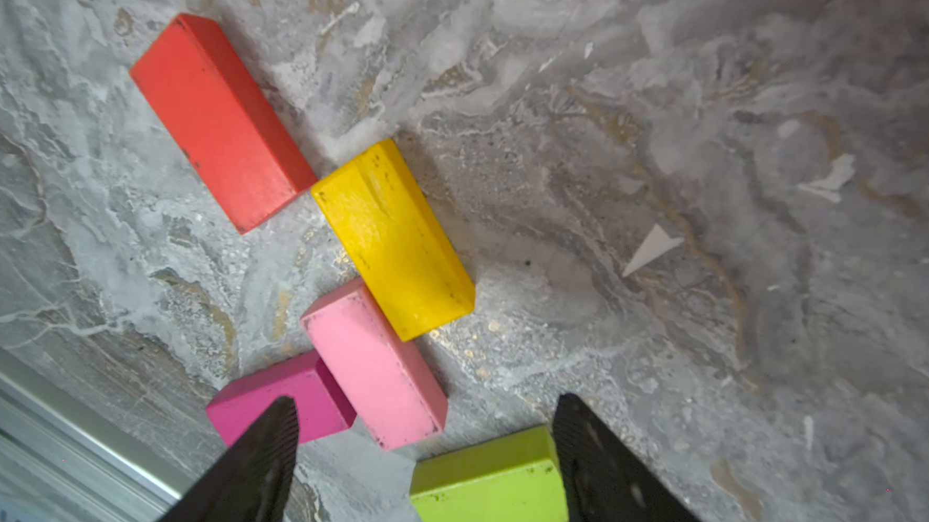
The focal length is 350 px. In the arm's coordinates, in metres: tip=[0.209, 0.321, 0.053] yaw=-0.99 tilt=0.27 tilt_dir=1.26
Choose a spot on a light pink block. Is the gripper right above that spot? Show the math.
Light pink block: pixel (375, 363)
Where the gripper would land: (450, 330)
Offset right in the picture ~ -0.025 m
Offset up in the picture ~ -0.007 m
Picture right, in the arm's axes = (cos(yaw), sin(yaw)) = (cos(-0.99), sin(-0.99)) = (0.549, -0.836)
Picture up, in the arm's axes = (-sin(yaw), cos(yaw)) = (0.836, 0.549)
Move = offset right * picture right + offset up * picture up = -0.025 * (0.549, -0.836) + (-0.007) * (0.836, 0.549) = (-0.020, 0.017) m
New position = tip + move = (0.209, 0.321) + (-0.020, 0.017) = (0.189, 0.338) m
Length of the move = sqrt((-0.020)**2 + 0.017**2) = 0.026 m
Lined up (within 0.02 m)? 0.026 >= 0.02, so no
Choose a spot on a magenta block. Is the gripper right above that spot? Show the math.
Magenta block: pixel (314, 406)
Where the gripper would land: (450, 330)
Offset right in the picture ~ -0.050 m
Offset up in the picture ~ -0.028 m
Picture right, in the arm's axes = (cos(yaw), sin(yaw)) = (cos(-0.99), sin(-0.99)) = (0.549, -0.836)
Picture up, in the arm's axes = (-sin(yaw), cos(yaw)) = (0.836, 0.549)
Move = offset right * picture right + offset up * picture up = -0.050 * (0.549, -0.836) + (-0.028) * (0.836, 0.549) = (-0.051, 0.026) m
New position = tip + move = (0.209, 0.321) + (-0.051, 0.026) = (0.158, 0.347) m
Length of the move = sqrt((-0.051)**2 + 0.026**2) = 0.057 m
Lined up (within 0.02 m)? 0.057 >= 0.02, so no
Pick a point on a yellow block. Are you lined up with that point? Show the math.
Yellow block: pixel (393, 237)
Where the gripper would land: (450, 330)
Offset right in the picture ~ -0.017 m
Offset up in the picture ~ 0.038 m
Picture right, in the arm's axes = (cos(yaw), sin(yaw)) = (cos(-0.99), sin(-0.99)) = (0.549, -0.836)
Picture up, in the arm's axes = (-sin(yaw), cos(yaw)) = (0.836, 0.549)
Move = offset right * picture right + offset up * picture up = -0.017 * (0.549, -0.836) + 0.038 * (0.836, 0.549) = (0.022, 0.035) m
New position = tip + move = (0.209, 0.321) + (0.022, 0.035) = (0.231, 0.356) m
Length of the move = sqrt(0.022**2 + 0.035**2) = 0.041 m
Lined up (within 0.02 m)? 0.041 >= 0.02, so no
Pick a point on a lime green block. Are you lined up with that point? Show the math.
Lime green block: pixel (491, 485)
Where the gripper would land: (450, 330)
Offset right in the picture ~ 0.019 m
Offset up in the picture ~ -0.051 m
Picture right, in the arm's axes = (cos(yaw), sin(yaw)) = (cos(-0.99), sin(-0.99)) = (0.549, -0.836)
Picture up, in the arm's axes = (-sin(yaw), cos(yaw)) = (0.836, 0.549)
Move = offset right * picture right + offset up * picture up = 0.019 * (0.549, -0.836) + (-0.051) * (0.836, 0.549) = (-0.032, -0.044) m
New position = tip + move = (0.209, 0.321) + (-0.032, -0.044) = (0.177, 0.277) m
Length of the move = sqrt((-0.032)**2 + (-0.044)**2) = 0.054 m
Lined up (within 0.02 m)? 0.054 >= 0.02, so no
